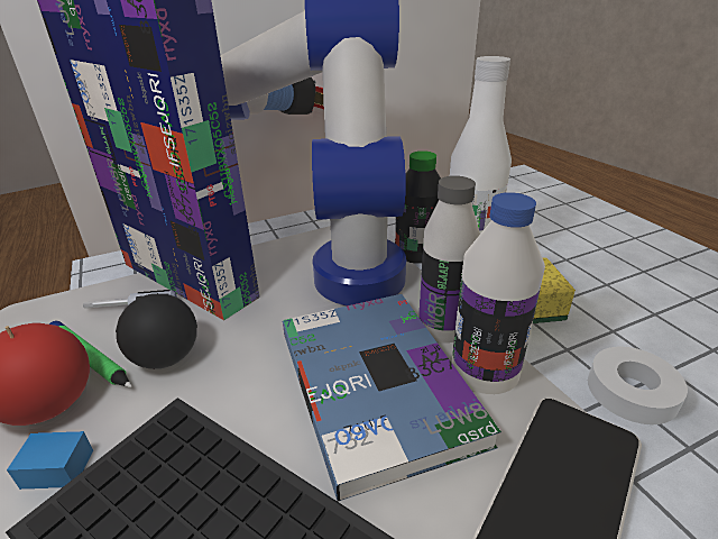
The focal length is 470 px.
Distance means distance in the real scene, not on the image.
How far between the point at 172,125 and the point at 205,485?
0.900 feet

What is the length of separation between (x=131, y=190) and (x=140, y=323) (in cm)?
16.2

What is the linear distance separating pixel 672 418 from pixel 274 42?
1.660ft

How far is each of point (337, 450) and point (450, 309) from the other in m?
0.166

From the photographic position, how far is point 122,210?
0.514 metres

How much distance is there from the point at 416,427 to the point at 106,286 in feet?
1.302

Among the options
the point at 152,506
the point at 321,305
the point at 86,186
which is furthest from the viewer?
the point at 86,186

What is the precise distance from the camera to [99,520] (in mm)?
296

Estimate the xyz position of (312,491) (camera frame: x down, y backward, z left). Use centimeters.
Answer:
(14.6, -31.1, 3.1)

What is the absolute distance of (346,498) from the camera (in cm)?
32.0

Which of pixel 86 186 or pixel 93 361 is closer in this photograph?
pixel 93 361

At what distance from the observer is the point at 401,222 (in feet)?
1.821

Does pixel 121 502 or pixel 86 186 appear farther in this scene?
pixel 86 186

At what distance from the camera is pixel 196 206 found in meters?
0.417

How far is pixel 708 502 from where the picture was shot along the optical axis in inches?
12.40

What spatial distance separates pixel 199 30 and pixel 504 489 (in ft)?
1.311

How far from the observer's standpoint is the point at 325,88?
1.499ft

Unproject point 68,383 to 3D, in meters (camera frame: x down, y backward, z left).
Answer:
(0.087, -0.363, 0.222)

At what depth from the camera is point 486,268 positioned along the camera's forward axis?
0.341 m

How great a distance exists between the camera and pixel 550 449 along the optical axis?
341 mm

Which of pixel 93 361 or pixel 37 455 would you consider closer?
pixel 37 455

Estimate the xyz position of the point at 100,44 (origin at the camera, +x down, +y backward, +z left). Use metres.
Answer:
(-0.188, -0.396, 0.216)

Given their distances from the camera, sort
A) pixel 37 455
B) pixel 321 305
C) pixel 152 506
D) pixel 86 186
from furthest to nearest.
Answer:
pixel 86 186 → pixel 321 305 → pixel 37 455 → pixel 152 506
